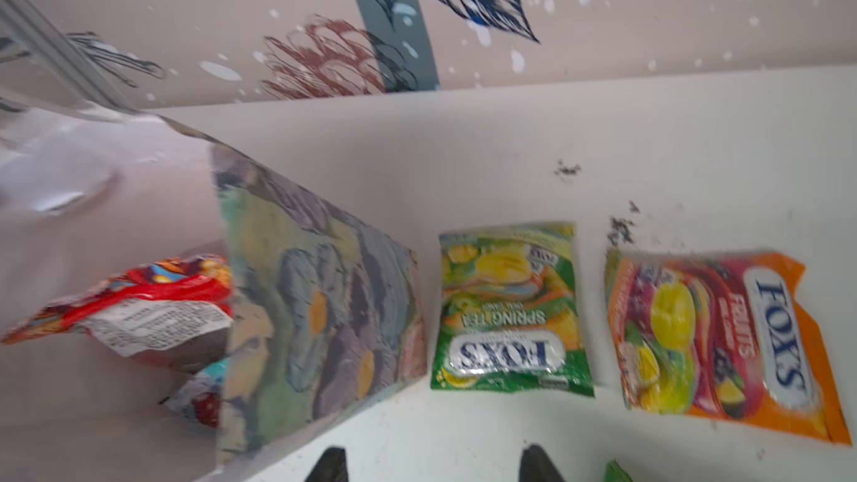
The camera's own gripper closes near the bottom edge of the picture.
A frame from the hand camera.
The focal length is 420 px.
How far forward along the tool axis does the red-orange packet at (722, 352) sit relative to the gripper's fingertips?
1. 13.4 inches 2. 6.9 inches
2.
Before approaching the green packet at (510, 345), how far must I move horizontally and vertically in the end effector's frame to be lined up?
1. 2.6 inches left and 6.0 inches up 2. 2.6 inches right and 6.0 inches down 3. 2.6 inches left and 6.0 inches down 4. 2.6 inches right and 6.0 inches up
2.
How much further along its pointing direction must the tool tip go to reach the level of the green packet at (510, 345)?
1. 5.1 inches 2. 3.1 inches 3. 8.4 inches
3.
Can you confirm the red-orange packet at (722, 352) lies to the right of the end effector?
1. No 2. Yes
2.
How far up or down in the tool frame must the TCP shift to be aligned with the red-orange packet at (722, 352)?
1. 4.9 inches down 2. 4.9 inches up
1.
